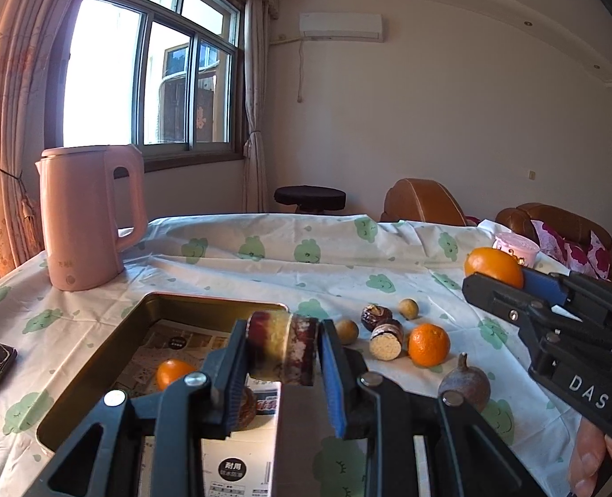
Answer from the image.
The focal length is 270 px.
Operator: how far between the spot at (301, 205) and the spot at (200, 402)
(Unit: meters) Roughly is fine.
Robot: approx. 2.16 meters
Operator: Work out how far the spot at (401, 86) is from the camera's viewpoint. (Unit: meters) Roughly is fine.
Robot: approx. 2.12 meters
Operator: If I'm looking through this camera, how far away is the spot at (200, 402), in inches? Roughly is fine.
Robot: approx. 3 inches
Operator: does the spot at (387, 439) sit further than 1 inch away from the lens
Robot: yes
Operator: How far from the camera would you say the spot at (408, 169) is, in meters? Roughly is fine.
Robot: approx. 2.37 meters
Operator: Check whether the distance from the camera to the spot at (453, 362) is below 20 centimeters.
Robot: no
